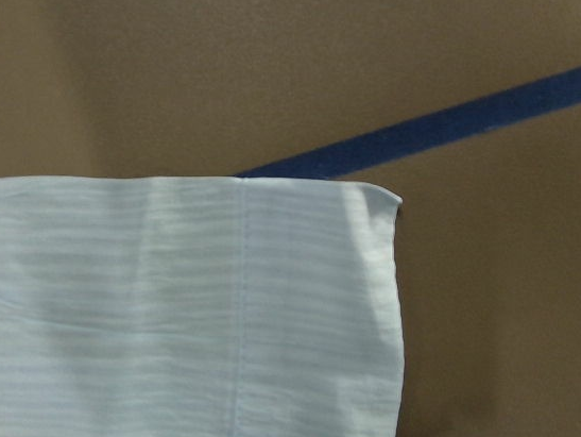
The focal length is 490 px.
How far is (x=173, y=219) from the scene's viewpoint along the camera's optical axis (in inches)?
5.99

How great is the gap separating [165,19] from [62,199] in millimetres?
64

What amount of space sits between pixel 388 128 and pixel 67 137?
99 millimetres

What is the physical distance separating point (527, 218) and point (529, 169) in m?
0.015

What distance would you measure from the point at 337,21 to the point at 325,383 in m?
0.109

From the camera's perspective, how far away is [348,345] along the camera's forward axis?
15.0 centimetres

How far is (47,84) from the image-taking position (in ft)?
0.495

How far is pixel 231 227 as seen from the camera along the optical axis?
0.496 feet

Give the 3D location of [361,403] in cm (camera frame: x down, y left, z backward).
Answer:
(5.6, -2.2, -15.1)

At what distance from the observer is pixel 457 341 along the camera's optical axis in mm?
152

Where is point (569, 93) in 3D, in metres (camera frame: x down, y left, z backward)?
(-0.037, -0.082, -0.144)

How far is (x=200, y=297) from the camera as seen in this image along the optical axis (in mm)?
153

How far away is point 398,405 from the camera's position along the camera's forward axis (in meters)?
0.151

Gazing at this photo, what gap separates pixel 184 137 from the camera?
15.1 centimetres

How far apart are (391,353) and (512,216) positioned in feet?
0.180

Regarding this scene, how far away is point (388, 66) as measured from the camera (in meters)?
0.146

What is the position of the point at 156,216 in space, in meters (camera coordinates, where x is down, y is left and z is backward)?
(-0.001, 0.042, -0.152)
